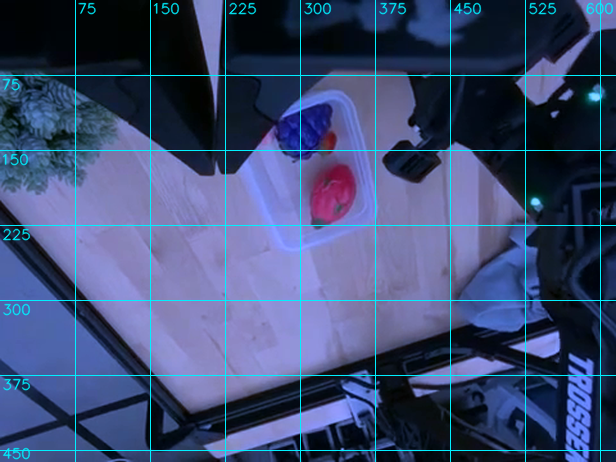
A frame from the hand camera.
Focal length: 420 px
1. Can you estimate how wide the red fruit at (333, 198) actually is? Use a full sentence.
In reality, the red fruit at (333, 198) is 49 mm wide.
